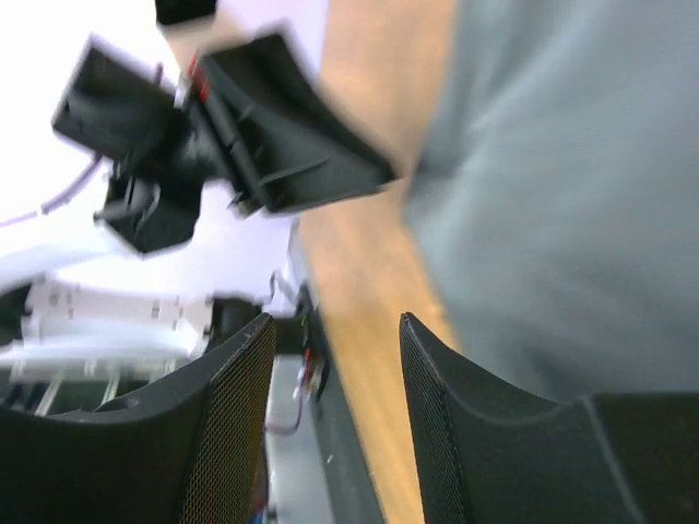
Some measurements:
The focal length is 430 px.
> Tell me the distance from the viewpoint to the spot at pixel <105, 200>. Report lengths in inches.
14.2 in
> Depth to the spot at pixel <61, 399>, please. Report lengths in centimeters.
257.3 cm
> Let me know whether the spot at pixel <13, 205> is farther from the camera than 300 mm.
Yes
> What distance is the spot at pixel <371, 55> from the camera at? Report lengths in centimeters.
43.1 cm
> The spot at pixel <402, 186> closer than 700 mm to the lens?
Yes
